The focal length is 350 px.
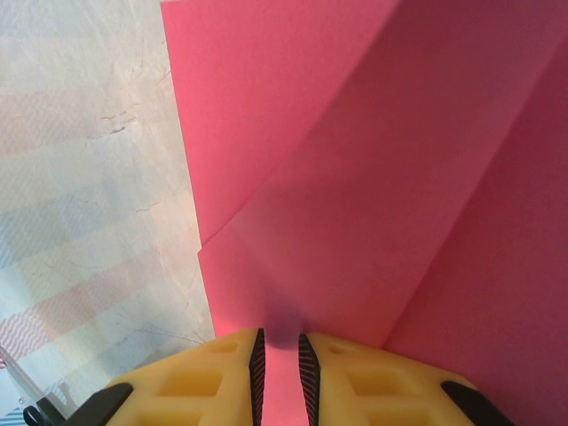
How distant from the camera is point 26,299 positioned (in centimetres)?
29.5

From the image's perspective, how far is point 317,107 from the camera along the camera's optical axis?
64 millimetres

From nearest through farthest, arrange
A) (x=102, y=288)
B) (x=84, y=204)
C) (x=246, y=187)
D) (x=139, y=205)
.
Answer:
(x=246, y=187) → (x=139, y=205) → (x=84, y=204) → (x=102, y=288)

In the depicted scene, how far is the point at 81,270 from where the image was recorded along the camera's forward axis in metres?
0.18

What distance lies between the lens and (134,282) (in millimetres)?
145

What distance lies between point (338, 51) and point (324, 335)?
6.1 centimetres

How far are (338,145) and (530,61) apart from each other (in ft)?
0.10

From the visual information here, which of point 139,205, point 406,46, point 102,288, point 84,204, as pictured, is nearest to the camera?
point 406,46

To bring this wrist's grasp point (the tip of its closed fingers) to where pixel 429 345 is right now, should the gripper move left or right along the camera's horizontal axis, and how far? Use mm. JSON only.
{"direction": "right", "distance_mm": 28}

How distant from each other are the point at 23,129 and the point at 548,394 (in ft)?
0.67

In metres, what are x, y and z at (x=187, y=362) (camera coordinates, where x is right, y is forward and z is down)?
(-0.019, 0.070, 0.030)

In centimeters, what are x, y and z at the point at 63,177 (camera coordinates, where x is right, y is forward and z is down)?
(-9.4, 15.1, -1.6)

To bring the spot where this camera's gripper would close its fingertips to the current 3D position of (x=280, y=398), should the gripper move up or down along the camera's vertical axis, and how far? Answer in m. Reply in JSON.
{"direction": "down", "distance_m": 0.021}

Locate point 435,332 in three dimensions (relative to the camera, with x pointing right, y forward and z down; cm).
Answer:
(3.0, 6.6, 2.3)

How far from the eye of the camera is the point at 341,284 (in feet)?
0.25

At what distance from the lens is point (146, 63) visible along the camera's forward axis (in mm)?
90

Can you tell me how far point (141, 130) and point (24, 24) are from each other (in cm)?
6.8

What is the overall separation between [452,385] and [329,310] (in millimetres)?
29

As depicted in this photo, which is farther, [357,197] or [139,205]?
[139,205]

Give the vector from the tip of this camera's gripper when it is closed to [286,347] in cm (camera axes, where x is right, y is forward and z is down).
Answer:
(0.0, 0.3, 0.1)

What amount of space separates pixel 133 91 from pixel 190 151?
1.09 inches

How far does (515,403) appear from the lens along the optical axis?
2.43 inches

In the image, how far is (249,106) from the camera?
0.239 feet

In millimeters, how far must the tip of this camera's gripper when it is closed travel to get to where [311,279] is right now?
24

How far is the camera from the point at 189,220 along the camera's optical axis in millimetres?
104

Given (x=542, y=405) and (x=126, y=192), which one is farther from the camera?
(x=126, y=192)

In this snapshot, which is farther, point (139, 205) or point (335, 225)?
point (139, 205)
